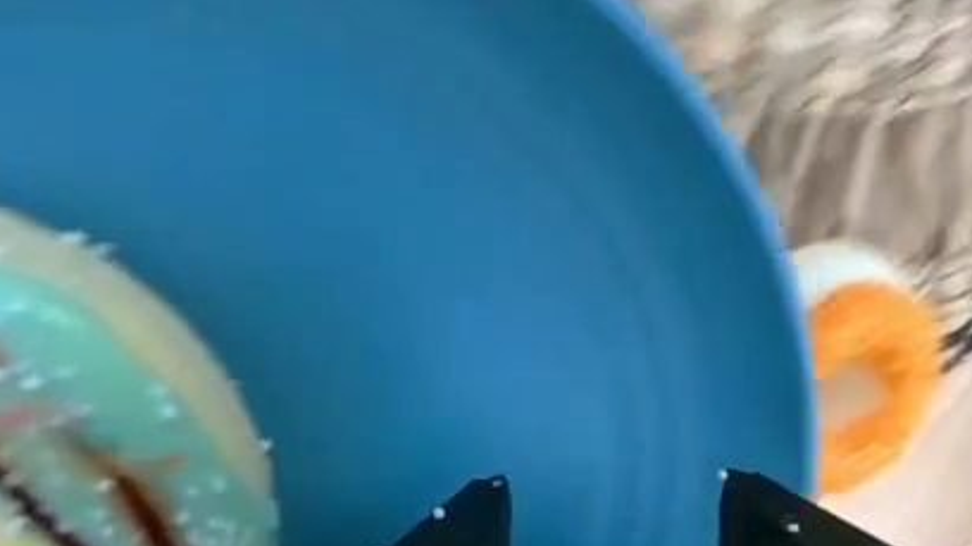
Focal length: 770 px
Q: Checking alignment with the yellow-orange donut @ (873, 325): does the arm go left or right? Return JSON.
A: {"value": "right"}
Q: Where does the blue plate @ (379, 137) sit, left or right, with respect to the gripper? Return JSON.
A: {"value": "left"}
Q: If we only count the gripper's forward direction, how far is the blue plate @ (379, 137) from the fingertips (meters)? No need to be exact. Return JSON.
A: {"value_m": 0.01}
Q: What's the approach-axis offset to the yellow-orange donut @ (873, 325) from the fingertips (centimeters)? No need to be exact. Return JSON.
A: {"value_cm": 3}
